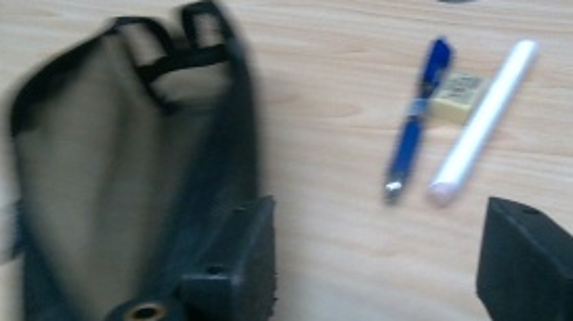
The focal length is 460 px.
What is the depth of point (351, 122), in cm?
26.6
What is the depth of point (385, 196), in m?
0.23
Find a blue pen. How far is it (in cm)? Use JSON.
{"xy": [439, 51], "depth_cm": 28.7}
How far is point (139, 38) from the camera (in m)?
0.25
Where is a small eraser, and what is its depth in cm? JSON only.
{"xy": [458, 93], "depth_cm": 25.6}
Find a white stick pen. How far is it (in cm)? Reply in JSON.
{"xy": [456, 168], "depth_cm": 22.3}
